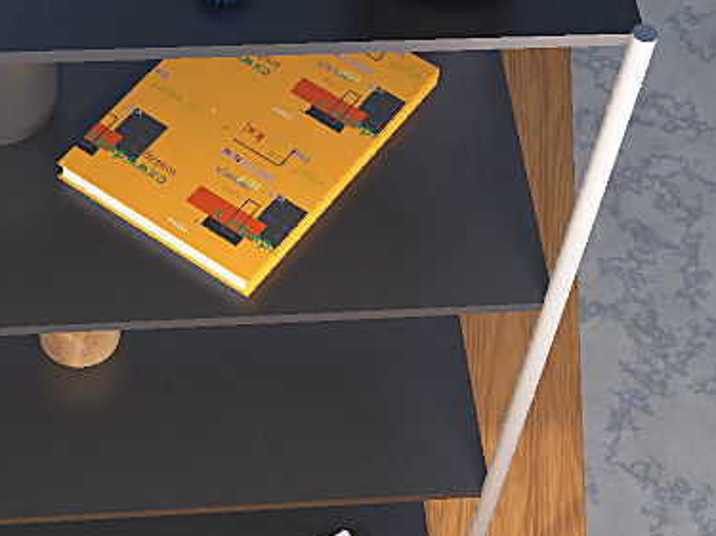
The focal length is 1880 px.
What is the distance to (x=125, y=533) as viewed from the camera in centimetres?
145.4

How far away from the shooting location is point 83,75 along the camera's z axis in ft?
3.677

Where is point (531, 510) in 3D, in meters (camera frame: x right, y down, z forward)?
(0.138, 0.193, 1.510)

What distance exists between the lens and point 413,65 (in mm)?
1132

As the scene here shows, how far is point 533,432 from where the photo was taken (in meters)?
1.551

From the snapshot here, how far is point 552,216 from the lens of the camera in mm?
1677

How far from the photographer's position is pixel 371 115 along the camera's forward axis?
1.107m

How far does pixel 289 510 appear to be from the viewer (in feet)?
4.853

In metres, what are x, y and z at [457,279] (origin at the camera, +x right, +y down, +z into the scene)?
(0.056, 0.006, 1.064)

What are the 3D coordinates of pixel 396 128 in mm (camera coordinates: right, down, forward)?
(23, -83, 1121)

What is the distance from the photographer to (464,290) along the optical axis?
106.0cm

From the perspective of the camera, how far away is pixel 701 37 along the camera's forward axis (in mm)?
2639
